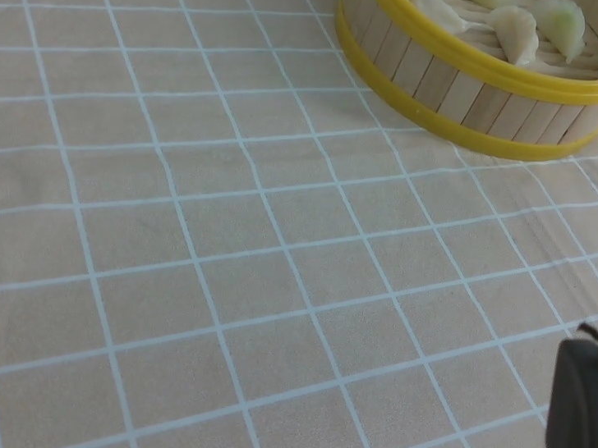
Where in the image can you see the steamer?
<478, 99>
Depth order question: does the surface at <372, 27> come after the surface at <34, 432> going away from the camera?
yes
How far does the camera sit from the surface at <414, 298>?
about 40.0 centimeters
